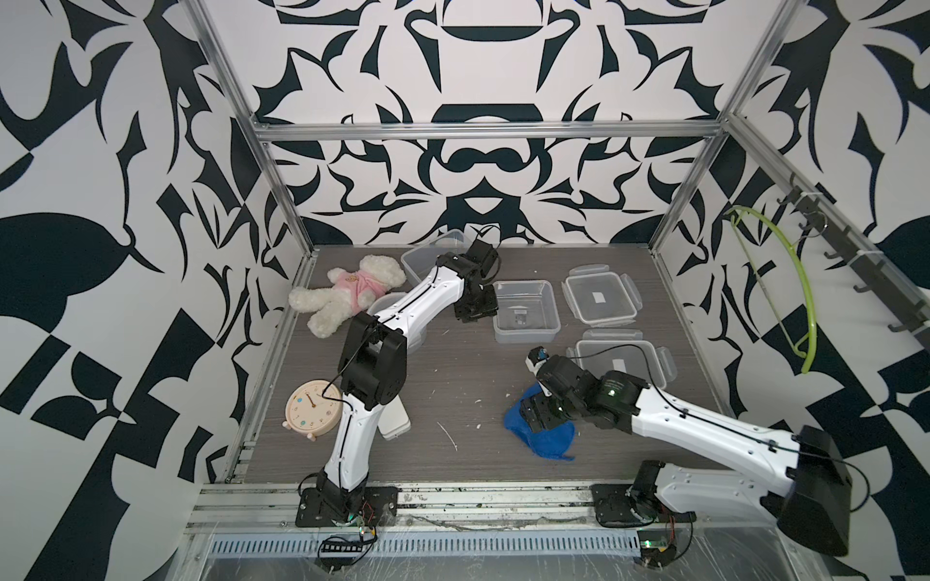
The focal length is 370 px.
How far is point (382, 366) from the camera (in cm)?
54.0
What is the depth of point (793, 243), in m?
0.715
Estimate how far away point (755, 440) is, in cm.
44.9
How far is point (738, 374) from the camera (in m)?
0.911
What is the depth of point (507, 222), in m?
1.200
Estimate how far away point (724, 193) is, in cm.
95.7
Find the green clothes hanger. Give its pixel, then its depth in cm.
(797, 350), 71.0 cm
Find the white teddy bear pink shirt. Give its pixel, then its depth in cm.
(350, 293), 99.4 cm
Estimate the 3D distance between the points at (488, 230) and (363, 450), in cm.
79.6
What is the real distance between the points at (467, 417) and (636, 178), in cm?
82.9
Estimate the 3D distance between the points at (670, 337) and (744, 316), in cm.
18.2
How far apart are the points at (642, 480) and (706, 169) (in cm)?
83.5
